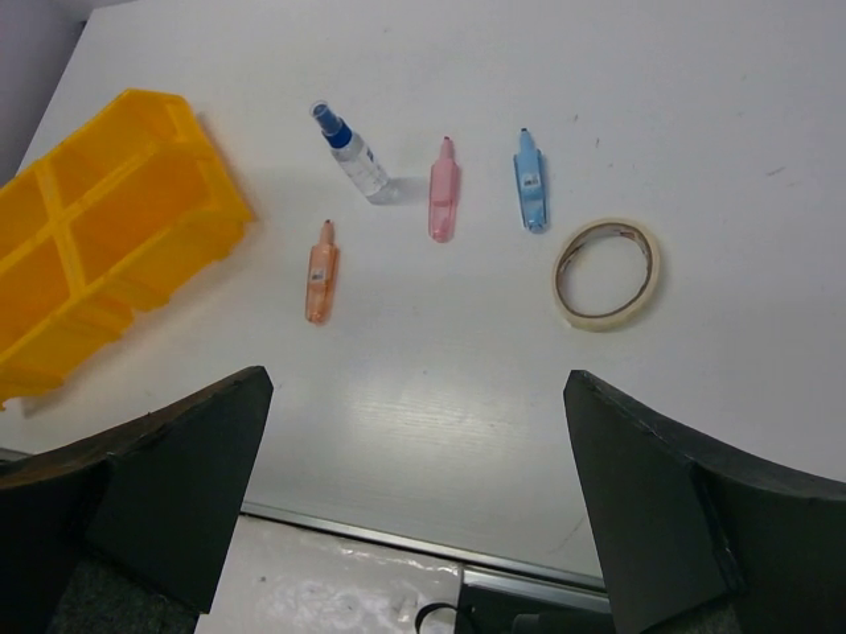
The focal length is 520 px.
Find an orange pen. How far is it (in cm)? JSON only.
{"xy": [324, 251], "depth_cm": 52.4}
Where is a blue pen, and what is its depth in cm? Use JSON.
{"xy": [530, 159], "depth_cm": 48.4}
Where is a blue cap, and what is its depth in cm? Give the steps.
Position in the image: (336, 131)
Endpoints: (313, 105), (346, 144)
Span in pixels = √((346 - 313)² + (144 - 105)²) = 51 px
Actual span ≈ 4.1 cm
Distance from the camera = focal length · actual span / span in pixels = 520 · 4.1 / 51 = 41.8 cm
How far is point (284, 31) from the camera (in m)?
0.681
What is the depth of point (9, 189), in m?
0.620
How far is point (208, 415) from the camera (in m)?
0.111
